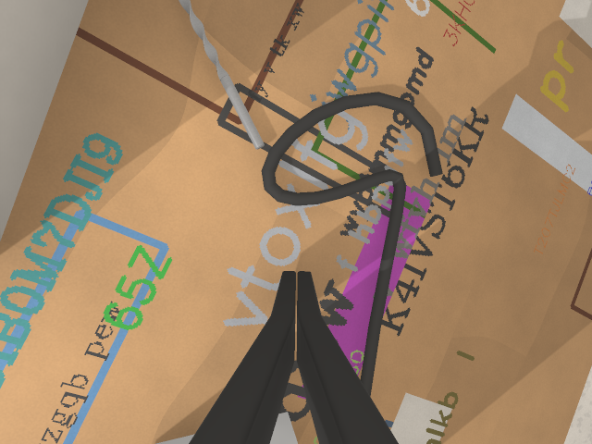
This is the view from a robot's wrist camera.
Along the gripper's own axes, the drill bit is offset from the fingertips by 2.7 centimetres to the left, 8.1 centimetres up and 1.4 centimetres forward.
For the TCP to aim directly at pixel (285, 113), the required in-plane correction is 0.5 centimetres to the left and 6.9 centimetres up.
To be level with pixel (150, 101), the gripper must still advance 0.9 centimetres.
